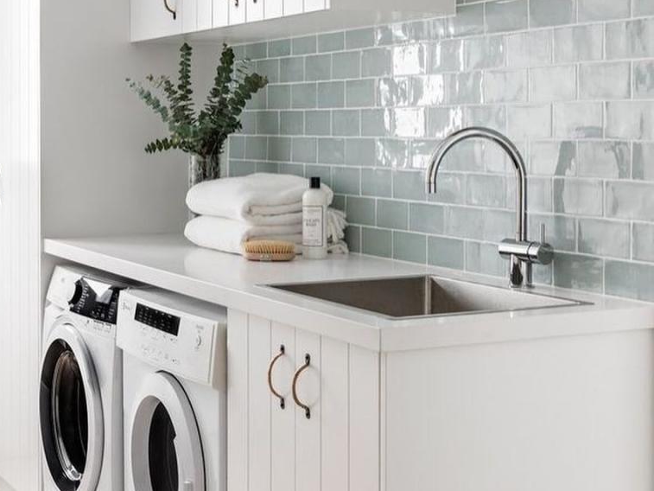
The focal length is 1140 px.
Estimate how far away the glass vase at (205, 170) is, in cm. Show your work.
Opposite edges: (191, 154), (191, 187)
Physical size across the view ≈ 10.0 cm
Size in the image = 187 − 154 = 33 px
Distance from the camera = focal length × physical size / size in the image = 1140 × 10.0 / 33 = 345.5 cm
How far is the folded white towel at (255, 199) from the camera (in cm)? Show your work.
Opposite edges: (186, 206), (308, 188)
Physical size across the view ≈ 32.6 cm
Size in the image = √((308 − 186)² + (206 − 188)²) = 123 px
Distance from the camera = focal length × physical size / size in the image = 1140 × 32.6 / 123 = 302.1 cm
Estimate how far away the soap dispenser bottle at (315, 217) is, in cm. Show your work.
Opposite edges: (314, 176), (314, 257)
Physical size across the view ≈ 20.6 cm
Size in the image = 257 − 176 = 81 px
Distance from the camera = focal length × physical size / size in the image = 1140 × 20.6 / 81 = 289.9 cm
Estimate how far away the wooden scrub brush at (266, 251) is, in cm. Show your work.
Opposite edges: (242, 250), (296, 252)
Physical size across the view ≈ 13.2 cm
Size in the image = √((296 − 242)² + (252 − 250)²) = 54 px
Distance from the camera = focal length × physical size / size in the image = 1140 × 13.2 / 54 = 278.7 cm
